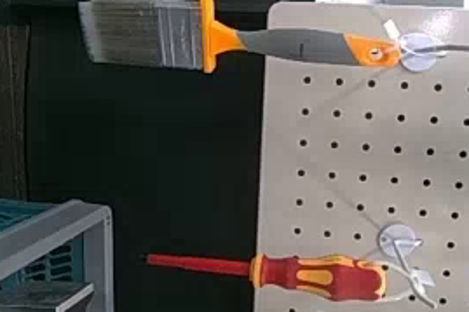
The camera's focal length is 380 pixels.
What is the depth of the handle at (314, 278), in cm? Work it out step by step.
Physical size ≈ 9.9 cm
Edge pixels: (251, 278), (386, 278)
Apparent size = 386 - 251 = 135 px
Distance from the camera = focal length · physical size / apparent size = 380 · 9.9 / 135 = 27.9 cm
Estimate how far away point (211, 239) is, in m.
0.40
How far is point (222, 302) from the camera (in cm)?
40.6
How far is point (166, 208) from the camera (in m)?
0.40
